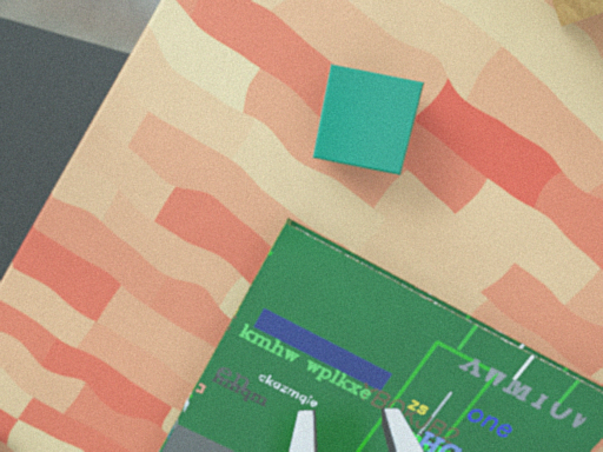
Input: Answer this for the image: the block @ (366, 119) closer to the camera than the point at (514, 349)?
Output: Yes.
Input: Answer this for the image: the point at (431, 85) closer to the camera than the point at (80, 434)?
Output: Yes.
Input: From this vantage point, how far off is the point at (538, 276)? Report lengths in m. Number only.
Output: 0.174
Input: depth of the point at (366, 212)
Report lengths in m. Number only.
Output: 0.170
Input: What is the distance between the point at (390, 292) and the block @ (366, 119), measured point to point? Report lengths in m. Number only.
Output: 0.072
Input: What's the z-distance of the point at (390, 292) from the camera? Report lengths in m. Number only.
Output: 0.169
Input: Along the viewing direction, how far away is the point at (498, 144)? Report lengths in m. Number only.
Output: 0.161
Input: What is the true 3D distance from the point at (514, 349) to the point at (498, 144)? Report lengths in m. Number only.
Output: 0.083
